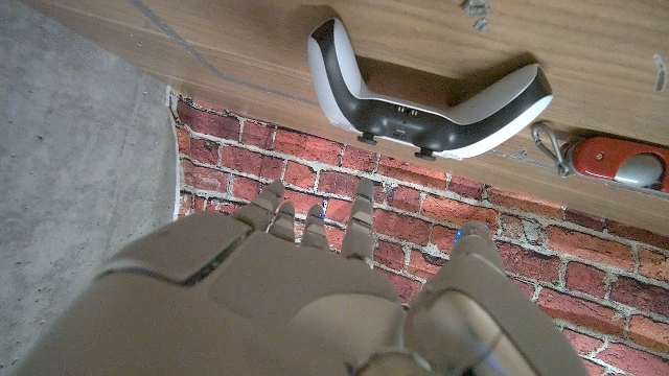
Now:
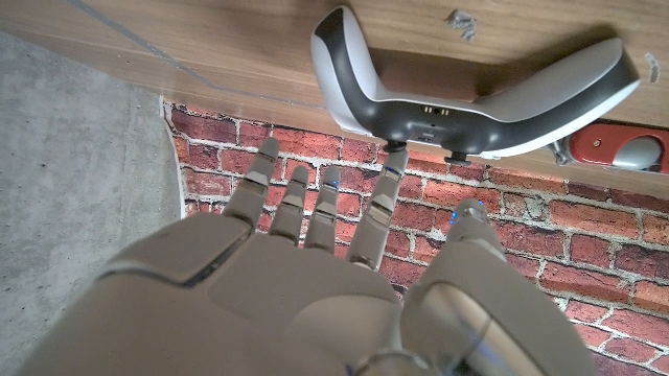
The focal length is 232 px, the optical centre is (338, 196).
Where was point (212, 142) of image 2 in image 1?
[215, 137]
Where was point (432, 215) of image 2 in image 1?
[428, 230]
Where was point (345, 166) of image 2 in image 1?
[345, 173]
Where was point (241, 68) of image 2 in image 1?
[252, 55]
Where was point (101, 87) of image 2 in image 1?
[110, 68]
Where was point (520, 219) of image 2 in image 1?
[516, 242]
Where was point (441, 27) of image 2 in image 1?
[454, 14]
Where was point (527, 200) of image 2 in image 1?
[524, 222]
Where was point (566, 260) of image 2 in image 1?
[561, 287]
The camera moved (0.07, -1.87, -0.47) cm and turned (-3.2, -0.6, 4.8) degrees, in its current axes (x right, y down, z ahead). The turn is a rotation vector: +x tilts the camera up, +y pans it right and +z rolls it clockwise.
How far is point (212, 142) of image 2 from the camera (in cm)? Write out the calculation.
Match in image 1: (215, 137)
Lens distortion: small
With the camera's turn undone = (215, 137) rotated by (3.2, 0.6, -4.8) degrees = (211, 134)
Shift in y = 134 − 142 = -8 px, too small to triangulate
Estimated depth ≈ 63.5 cm
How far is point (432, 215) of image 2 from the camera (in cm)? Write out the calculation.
Match in image 1: (428, 230)
Lens distortion: small
With the camera's turn undone = (428, 230) rotated by (3.2, 0.6, -4.8) degrees = (432, 209)
Shift in y = 209 − 215 = -6 px, too small to triangulate
Estimated depth ≈ 59.4 cm
